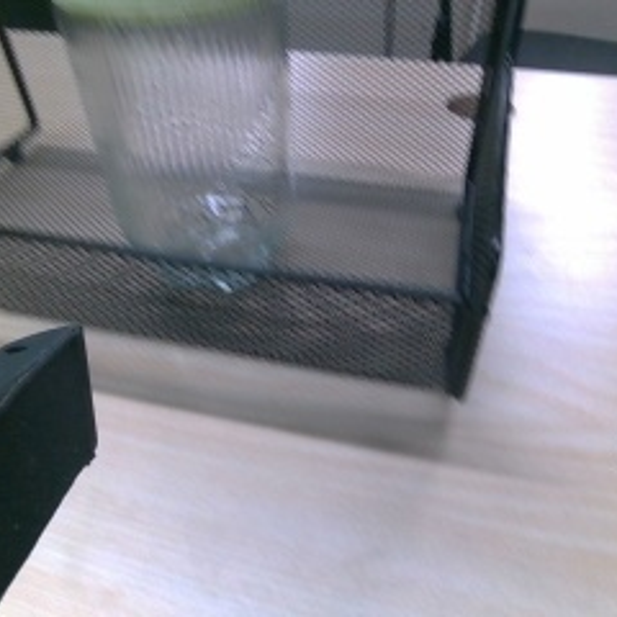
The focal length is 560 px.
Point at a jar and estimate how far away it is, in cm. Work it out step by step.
Location: (188, 142)
Edge pixels: (91, 134), (286, 134)
Size in the image = 286 - 91 = 195 px
Physical size: about 7.1 cm
Distance from the camera = focal length * physical size / size in the image = 560 * 7.1 / 195 = 20.4 cm
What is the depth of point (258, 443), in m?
0.21
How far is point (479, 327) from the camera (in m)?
0.18
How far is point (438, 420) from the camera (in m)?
0.21
